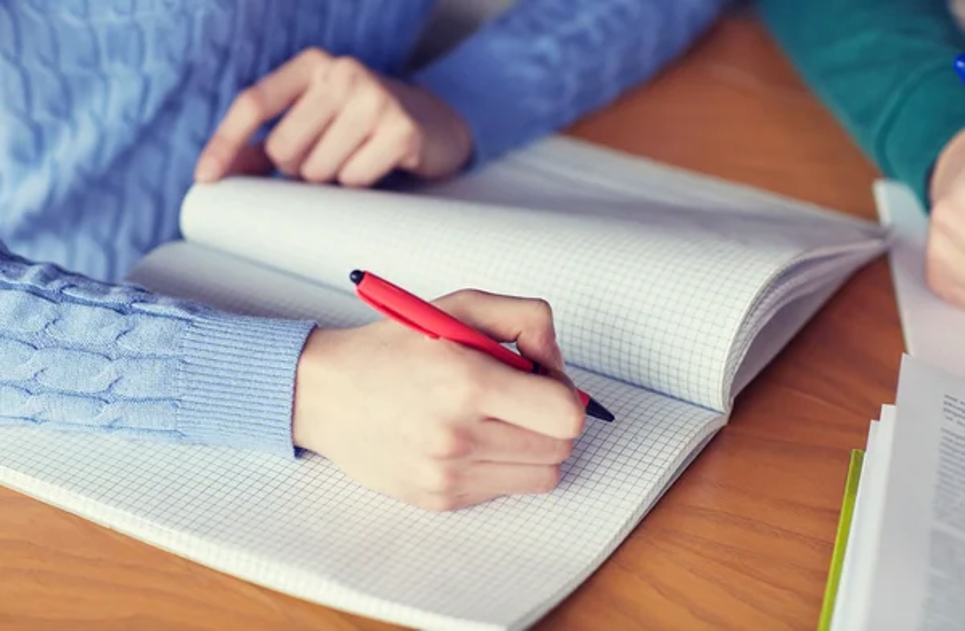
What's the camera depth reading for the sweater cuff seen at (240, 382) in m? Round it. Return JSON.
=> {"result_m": 0.72}
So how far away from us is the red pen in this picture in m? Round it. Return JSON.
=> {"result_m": 0.68}
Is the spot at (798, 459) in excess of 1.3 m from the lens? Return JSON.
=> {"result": false}
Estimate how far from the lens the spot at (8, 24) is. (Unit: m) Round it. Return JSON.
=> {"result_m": 0.84}
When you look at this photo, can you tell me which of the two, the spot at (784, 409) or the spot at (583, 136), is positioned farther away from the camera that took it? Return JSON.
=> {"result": "spot at (583, 136)"}
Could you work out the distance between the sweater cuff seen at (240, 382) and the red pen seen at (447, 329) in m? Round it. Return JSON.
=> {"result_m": 0.10}
